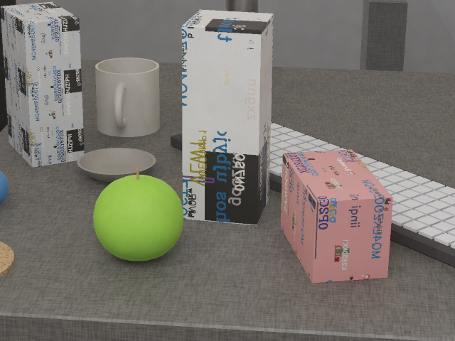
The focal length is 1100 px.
**Question:** the depth at the mug located at <127, 96> (inches)? Round it.
**Answer:** 51 inches

**Question:** When you look at this photo, can you tell me which of the two, the spot at <440, 84> or the box located at <226, 116>, is positioned farther away from the camera that took it?
**Answer:** The spot at <440, 84>

**Question:** depth of the spot at <104, 229>
In inches, please. Round it.
**Answer:** 38 inches

**Question:** In this picture, how far from the camera is the spot at <131, 160> (inches)? Round it.
**Answer:** 48 inches

**Question:** How much deeper does the spot at <381, 120> sit in the image than the spot at <380, 185> (inches)? Round it.
**Answer:** 17 inches

**Question:** Estimate the camera's range to the spot at <236, 127>. In inches, please. Round it.
**Answer:** 41 inches

